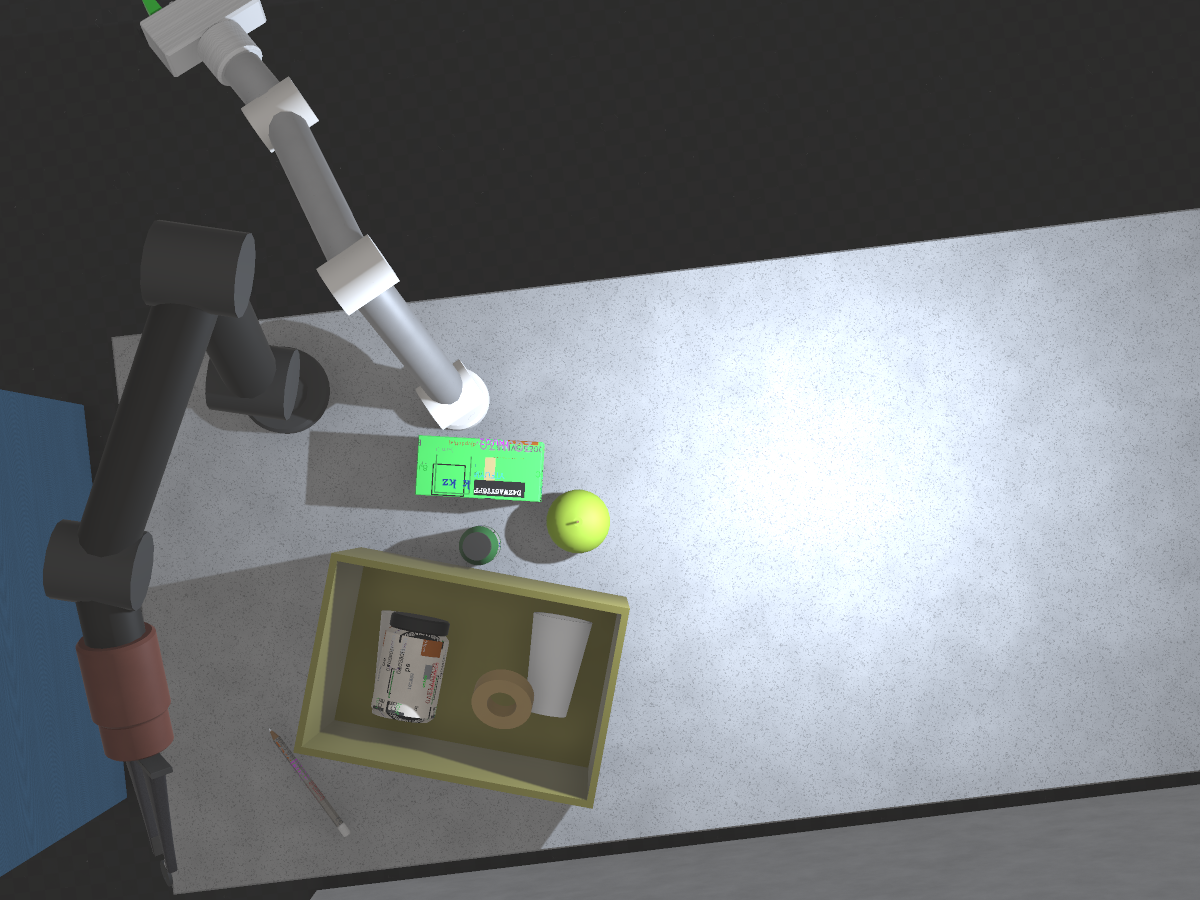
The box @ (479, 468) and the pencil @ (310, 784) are 1.3 feet apart.
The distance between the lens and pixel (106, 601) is 5.2 feet.
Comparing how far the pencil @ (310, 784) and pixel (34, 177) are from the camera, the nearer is the pencil @ (310, 784).
